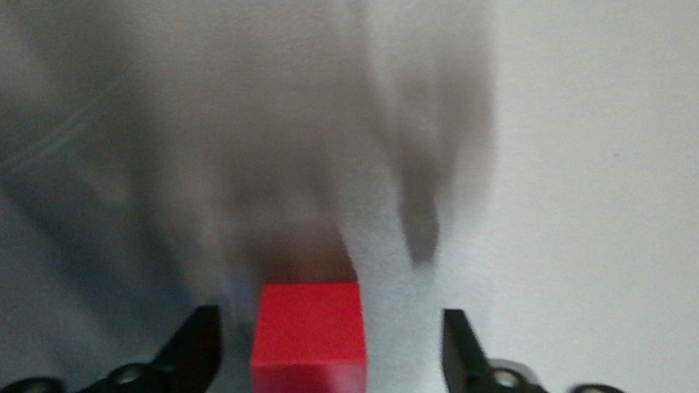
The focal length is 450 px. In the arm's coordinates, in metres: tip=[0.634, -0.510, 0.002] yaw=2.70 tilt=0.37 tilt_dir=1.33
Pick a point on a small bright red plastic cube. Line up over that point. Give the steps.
Small bright red plastic cube: at (308, 365)
Where the gripper would land: (331, 343)
Gap right in the picture: about -0.006 m
Gap up in the picture: about 0.023 m (as if seen from straight overhead; perspective puts the point's pixel below the landing spot)
Picture right, in the arm's axes = (cos(yaw), sin(yaw)) = (cos(2.70), sin(2.70)) = (-0.904, 0.427)
Picture up, in the arm's axes = (-sin(yaw), cos(yaw)) = (-0.427, -0.904)
Move = gap right * picture right + gap up * picture up = -0.006 * (-0.904, 0.427) + 0.023 * (-0.427, -0.904) = (-0.004, -0.023) m
New position = tip + move = (0.634, -0.510) + (-0.004, -0.023) = (0.630, -0.533) m
Length of the move = sqrt((-0.004)^2 + (-0.023)^2) = 0.023 m
Lined up before the move (within 0.02 m)? 0.023 >= 0.02, so no
